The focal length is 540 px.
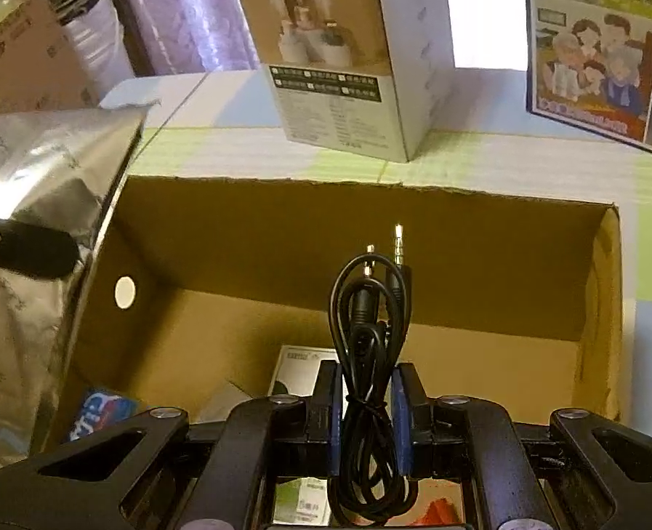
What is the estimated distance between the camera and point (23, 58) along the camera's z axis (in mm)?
1079

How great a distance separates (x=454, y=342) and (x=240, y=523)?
11.92 inches

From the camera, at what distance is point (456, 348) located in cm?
34.4

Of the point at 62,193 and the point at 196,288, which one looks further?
the point at 196,288

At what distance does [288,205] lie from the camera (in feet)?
1.00

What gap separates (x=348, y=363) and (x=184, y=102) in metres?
0.57

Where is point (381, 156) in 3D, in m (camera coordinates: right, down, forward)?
(0.049, -0.098, 0.482)

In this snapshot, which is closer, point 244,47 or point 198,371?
point 198,371

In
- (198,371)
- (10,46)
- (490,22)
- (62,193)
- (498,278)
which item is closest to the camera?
(62,193)

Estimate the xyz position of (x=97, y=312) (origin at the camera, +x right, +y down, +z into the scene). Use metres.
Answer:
(-0.168, 0.036, 0.373)

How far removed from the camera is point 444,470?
0.09m

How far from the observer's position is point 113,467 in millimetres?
77

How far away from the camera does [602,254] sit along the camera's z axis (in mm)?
226

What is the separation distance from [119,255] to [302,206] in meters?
0.17

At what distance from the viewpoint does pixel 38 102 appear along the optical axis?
1151 millimetres

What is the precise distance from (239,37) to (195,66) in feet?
0.71

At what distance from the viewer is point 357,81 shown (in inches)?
16.59
